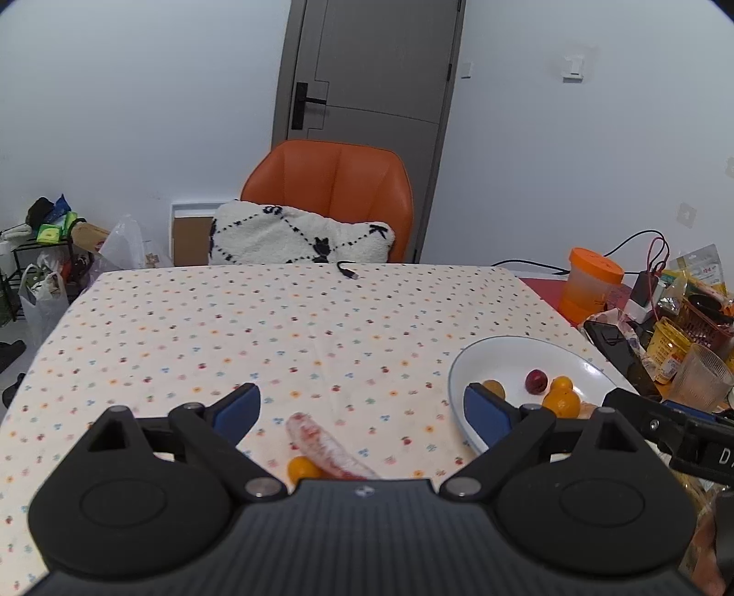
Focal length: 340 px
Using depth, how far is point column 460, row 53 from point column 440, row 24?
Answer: As the crow flies, point column 460, row 53 to point column 440, row 24 is 20 cm.
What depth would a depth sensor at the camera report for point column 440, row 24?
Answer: The distance between the lens and point column 440, row 24 is 128 cm.
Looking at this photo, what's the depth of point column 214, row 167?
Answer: The camera sees point column 214, row 167 at a depth of 142 cm.
